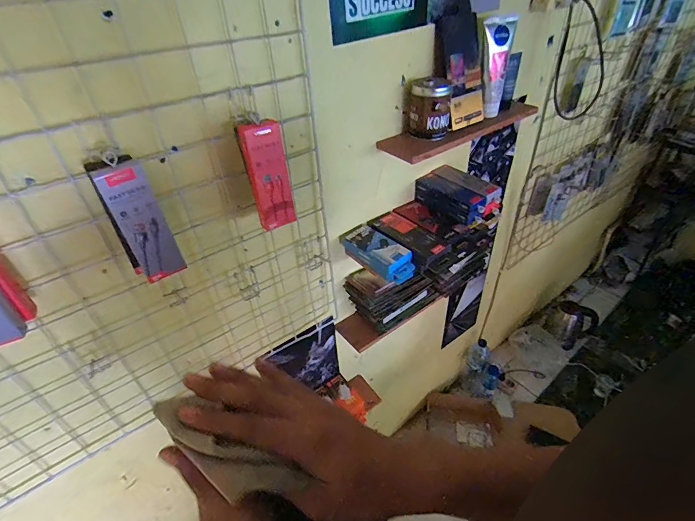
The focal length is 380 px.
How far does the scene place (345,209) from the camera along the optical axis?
81.4cm

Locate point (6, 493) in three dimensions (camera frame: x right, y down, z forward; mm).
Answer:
(-537, 368, 594)

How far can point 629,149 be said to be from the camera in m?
1.542

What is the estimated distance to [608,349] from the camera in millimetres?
1800

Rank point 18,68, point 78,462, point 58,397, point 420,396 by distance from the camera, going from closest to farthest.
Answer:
point 18,68
point 58,397
point 78,462
point 420,396

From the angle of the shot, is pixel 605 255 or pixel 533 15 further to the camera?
pixel 605 255

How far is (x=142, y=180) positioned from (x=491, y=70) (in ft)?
2.289

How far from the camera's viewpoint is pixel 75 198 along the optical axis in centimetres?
46.0

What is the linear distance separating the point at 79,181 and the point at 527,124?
42.52 inches

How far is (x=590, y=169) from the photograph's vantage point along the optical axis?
145.9 cm

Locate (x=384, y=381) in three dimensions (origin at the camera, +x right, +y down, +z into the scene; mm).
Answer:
(149, 495, 1545)

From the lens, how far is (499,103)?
799 mm

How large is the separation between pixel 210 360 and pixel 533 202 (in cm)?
114.0

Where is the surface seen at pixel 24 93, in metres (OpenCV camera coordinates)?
(-0.337, -0.175, 0.394)

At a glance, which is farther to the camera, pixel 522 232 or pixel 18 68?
pixel 522 232

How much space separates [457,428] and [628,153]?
132.7cm

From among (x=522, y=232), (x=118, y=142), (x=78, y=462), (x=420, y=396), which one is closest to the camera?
(x=118, y=142)

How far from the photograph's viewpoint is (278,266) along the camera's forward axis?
0.728 m

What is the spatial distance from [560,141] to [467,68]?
0.625m

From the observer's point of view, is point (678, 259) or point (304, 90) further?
point (678, 259)

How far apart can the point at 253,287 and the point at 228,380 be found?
1.356 feet

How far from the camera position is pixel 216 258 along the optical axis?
2.163 feet

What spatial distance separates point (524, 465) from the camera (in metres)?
1.455
